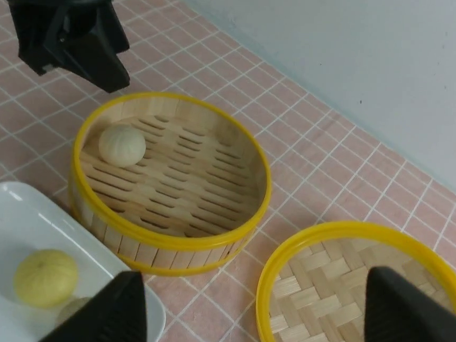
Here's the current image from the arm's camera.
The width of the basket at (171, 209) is 226 millimetres.
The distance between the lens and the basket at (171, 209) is 536 millimetres.
